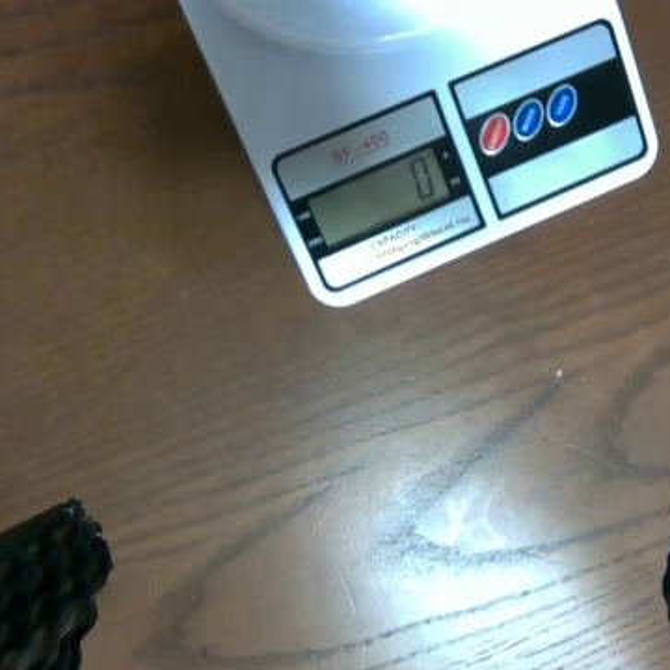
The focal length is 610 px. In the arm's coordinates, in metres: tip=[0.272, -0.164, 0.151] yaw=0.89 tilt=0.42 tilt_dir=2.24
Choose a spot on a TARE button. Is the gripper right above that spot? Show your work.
TARE button: pixel (527, 120)
Going straight down, the gripper lands at: (352, 398)
Error right in the image ≈ 0.066 m
Error up in the image ≈ 0.112 m
Image right, in the arm's axes = (cos(yaw), sin(yaw)) = (cos(0.89), sin(0.89)) = (0.629, 0.777)
Image up, in the arm's axes = (-sin(yaw), cos(yaw)) = (-0.777, 0.629)
Move = error right × image right + error up × image up = 0.066 × (0.629, 0.777) + 0.112 × (-0.777, 0.629) = (-0.046, 0.122) m
Goal = tip + move = (0.272, -0.164) + (-0.046, 0.122) = (0.226, -0.042) m
Distance to move = √((-0.046)² + 0.122²) = 0.130 m
Lined up (within 0.02 m)? 0.130 ≥ 0.02, so no
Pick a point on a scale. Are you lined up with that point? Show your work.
Scale: pixel (442, 118)
Going straight down, the gripper lands at: (352, 398)
Error right in the image ≈ 0.032 m
Error up in the image ≈ 0.111 m
Image right, in the arm's axes = (cos(yaw), sin(yaw)) = (cos(0.89), sin(0.89)) = (0.629, 0.777)
Image up, in the arm's axes = (-sin(yaw), cos(yaw)) = (-0.777, 0.629)
Move = error right × image right + error up × image up = 0.032 × (0.629, 0.777) + 0.111 × (-0.777, 0.629) = (-0.066, 0.095) m
Goal = tip + move = (0.272, -0.164) + (-0.066, 0.095) = (0.206, -0.069) m
Distance to move = √((-0.066)² + 0.095²) = 0.116 m
Lined up (within 0.02 m)? 0.116 ≥ 0.02, so no
